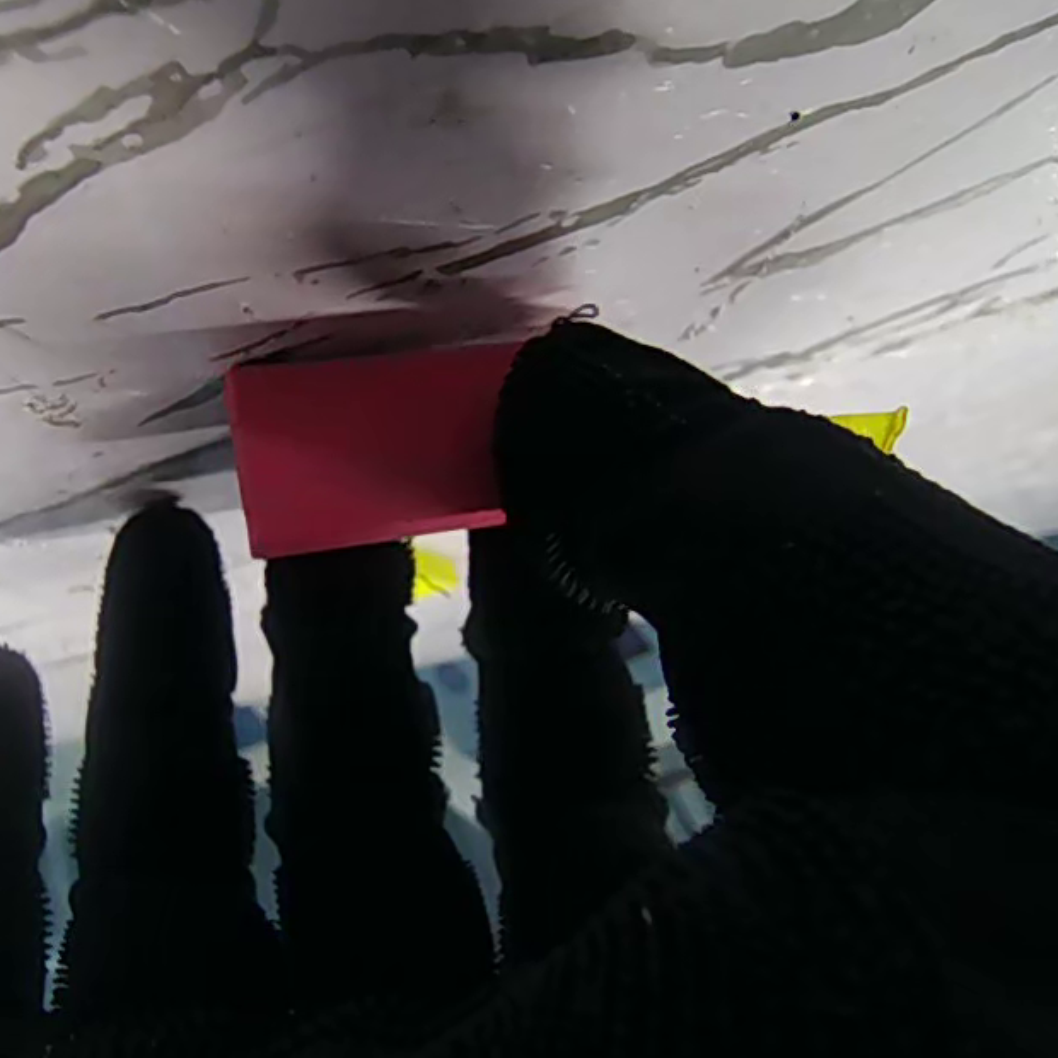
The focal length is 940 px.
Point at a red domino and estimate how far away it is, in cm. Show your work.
Position in the image: (364, 446)
Endpoints: (381, 354), (402, 540)
Span in pixels = sqrt((402 - 381)^2 + (540 - 354)^2) = 187 px
Actual span: about 2.1 cm
Distance = focal length * actual span / span in pixels = 940 * 2.1 / 187 = 10.6 cm
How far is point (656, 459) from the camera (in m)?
0.079
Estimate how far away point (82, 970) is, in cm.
10.4
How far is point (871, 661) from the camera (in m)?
0.061
